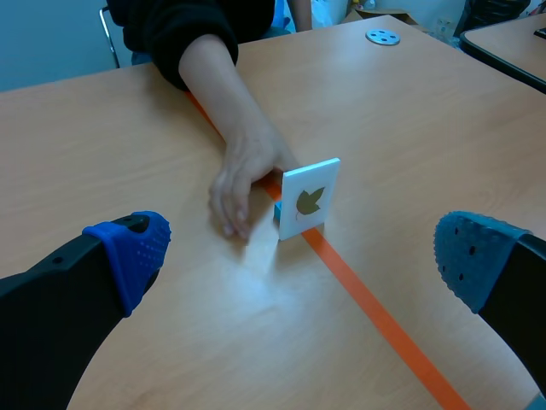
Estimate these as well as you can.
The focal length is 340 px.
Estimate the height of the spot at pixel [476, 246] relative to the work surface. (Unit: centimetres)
Its height is 22.9 centimeters.
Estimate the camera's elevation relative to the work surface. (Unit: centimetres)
It's 30.1 centimeters up.
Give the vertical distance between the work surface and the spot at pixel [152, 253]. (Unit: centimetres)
Its height is 21.2 centimeters.
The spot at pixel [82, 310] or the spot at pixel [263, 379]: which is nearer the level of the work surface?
The spot at pixel [263, 379] is lower.
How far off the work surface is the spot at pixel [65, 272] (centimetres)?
Its height is 23.3 centimeters.
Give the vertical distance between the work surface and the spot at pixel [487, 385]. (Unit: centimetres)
Its height is 0.0 centimeters.
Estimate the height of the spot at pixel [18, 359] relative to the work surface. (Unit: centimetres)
Its height is 23.3 centimeters.
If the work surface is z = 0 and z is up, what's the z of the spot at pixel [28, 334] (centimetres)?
It's 23.3 centimeters up.
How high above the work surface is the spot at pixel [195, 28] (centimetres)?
Its height is 9.9 centimeters.
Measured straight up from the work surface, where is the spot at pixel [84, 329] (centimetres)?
Its height is 22.0 centimeters.
